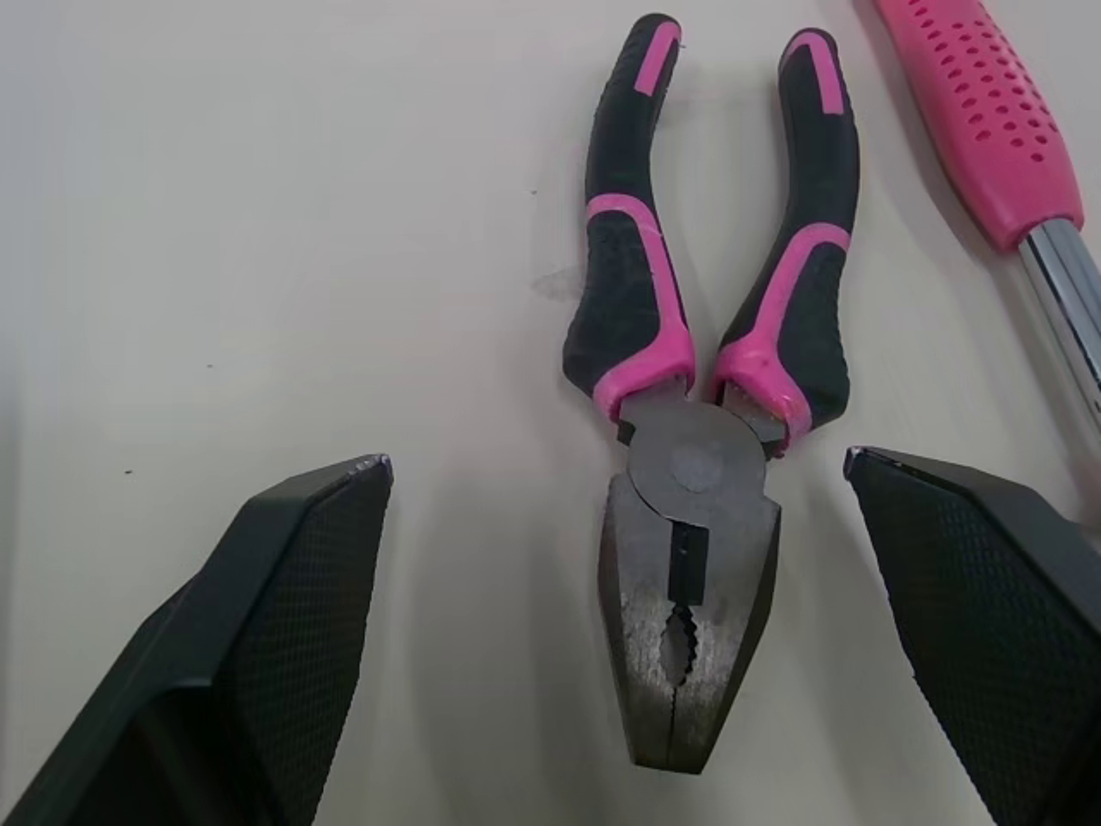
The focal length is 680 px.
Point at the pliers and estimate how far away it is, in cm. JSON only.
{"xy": [690, 542], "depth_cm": 9.6}
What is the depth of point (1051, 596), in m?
0.061
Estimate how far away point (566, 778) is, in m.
0.095
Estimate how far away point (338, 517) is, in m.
0.079
